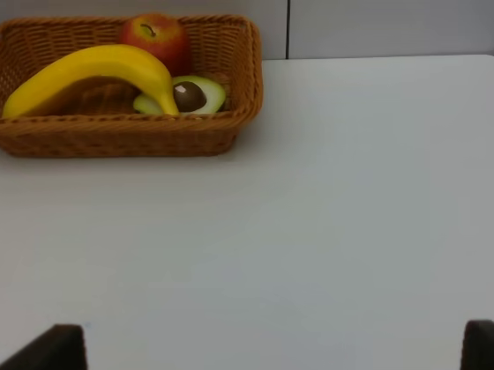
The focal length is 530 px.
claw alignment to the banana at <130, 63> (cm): 12.1 to the left and 1.5 up
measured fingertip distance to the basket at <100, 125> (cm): 36.9
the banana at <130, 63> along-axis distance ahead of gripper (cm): 40.7
